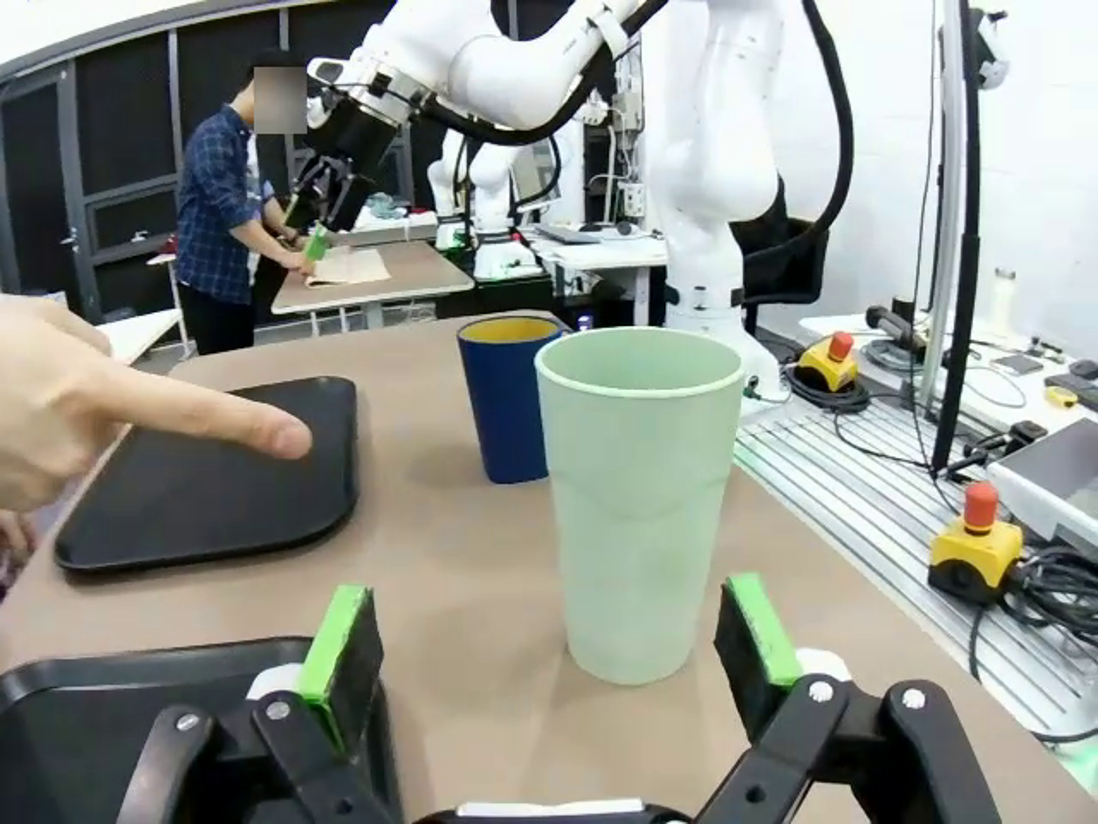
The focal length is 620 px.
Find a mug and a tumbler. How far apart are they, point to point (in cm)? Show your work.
Mug: at (506, 395), depth ≈ 44.8 cm
Tumbler: at (644, 498), depth ≈ 23.7 cm
Offset across the image ≈ 8.3 cm
Depth offset = 44.8 - 23.7 = 21.1 cm
Straight-line distance = √(offset across the image² + depth offset²) = √(8.3² + 21.1²) = 22.7 cm
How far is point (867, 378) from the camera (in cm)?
100.8
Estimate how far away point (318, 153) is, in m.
0.589
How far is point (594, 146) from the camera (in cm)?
472.9
